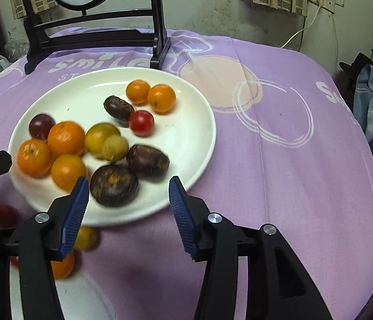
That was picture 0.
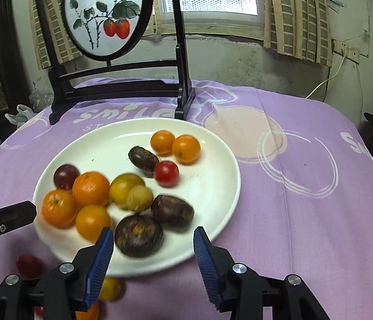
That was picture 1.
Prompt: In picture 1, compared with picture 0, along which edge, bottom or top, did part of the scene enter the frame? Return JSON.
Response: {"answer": "top"}

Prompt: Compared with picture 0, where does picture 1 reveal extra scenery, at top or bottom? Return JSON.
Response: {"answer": "top"}

